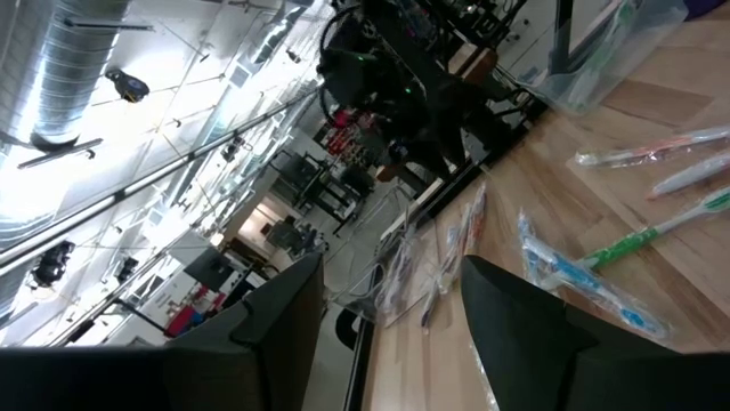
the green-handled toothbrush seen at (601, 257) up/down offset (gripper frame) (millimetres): 101 down
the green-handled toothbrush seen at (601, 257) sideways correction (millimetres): 205 to the right
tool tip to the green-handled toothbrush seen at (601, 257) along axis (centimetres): 20.7
